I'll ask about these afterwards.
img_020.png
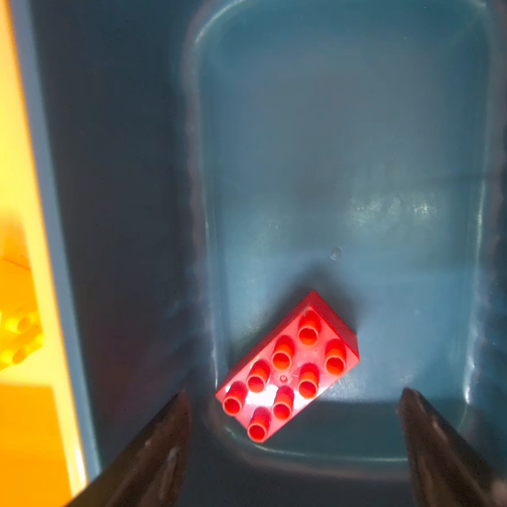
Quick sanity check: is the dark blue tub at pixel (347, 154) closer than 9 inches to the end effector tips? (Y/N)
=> Y.
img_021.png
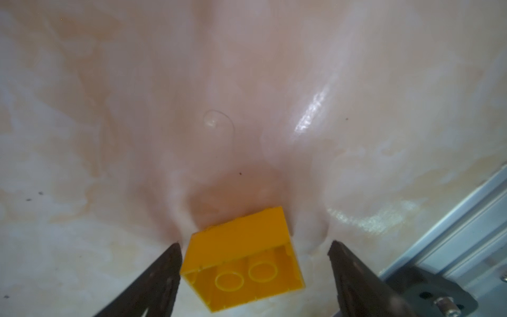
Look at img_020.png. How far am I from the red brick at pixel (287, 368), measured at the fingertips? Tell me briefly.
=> About 1.1 inches.
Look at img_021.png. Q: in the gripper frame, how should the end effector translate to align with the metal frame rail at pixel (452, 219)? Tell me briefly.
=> 4.6 inches right and 0.3 inches up in the tool frame.
